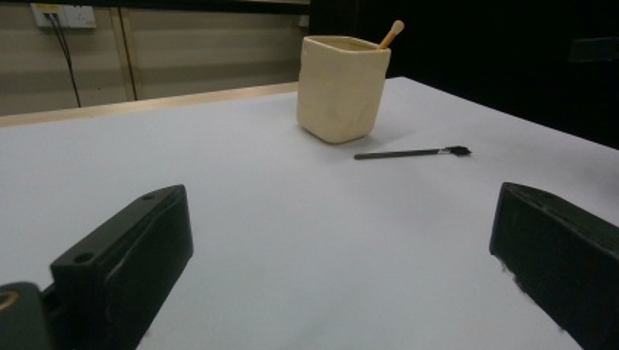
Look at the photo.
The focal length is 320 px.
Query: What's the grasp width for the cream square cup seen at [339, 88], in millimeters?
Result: Approximately 99 mm
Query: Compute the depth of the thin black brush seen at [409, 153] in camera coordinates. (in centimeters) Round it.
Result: Approximately 38 cm
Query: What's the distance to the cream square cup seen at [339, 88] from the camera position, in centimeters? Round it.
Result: Approximately 34 cm
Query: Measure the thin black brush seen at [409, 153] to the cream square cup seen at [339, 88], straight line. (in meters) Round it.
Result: Approximately 0.12 m
